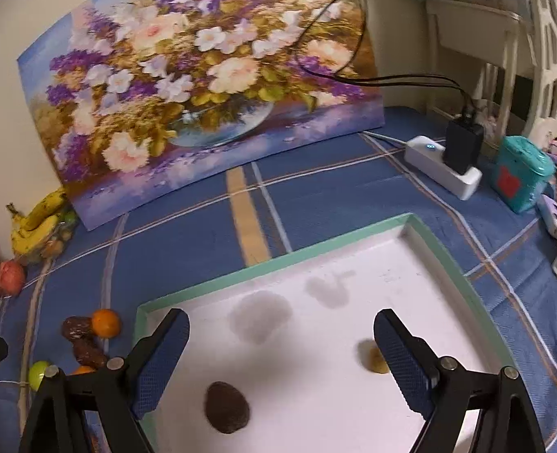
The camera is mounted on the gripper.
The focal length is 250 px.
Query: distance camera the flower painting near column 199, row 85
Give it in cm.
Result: From where the picture was taken, the flower painting near column 199, row 85 is about 30.7 cm away.
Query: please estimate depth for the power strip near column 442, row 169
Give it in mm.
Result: Seen from the camera, the power strip near column 442, row 169 lies at a depth of 270 mm.
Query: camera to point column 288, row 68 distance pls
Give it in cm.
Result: The range from the camera to point column 288, row 68 is 32.1 cm.
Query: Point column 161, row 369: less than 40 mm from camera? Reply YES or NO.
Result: NO
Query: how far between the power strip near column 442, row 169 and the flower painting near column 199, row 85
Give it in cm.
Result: The segment joining the power strip near column 442, row 169 and the flower painting near column 199, row 85 has a length of 35.1 cm.
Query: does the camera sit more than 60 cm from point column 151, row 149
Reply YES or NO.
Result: NO
